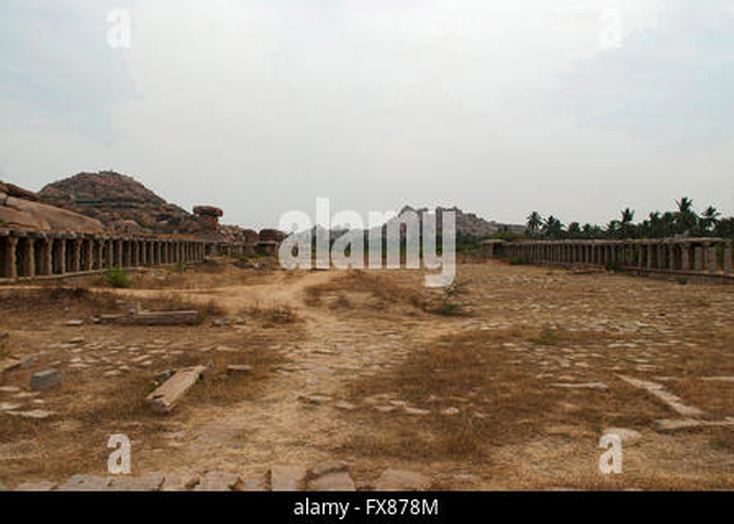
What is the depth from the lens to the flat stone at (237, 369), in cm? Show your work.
Edges: (225, 368), (251, 369)
Actual size across the view ≈ 34.2 cm
Apparent size = sqrt((251 - 225)^2 + (369 - 368)^2) = 26 px
Focal length ≈ 440 px
Distance from the camera = focal length * actual size / apparent size = 440 * 34.2 / 26 = 578.8 cm
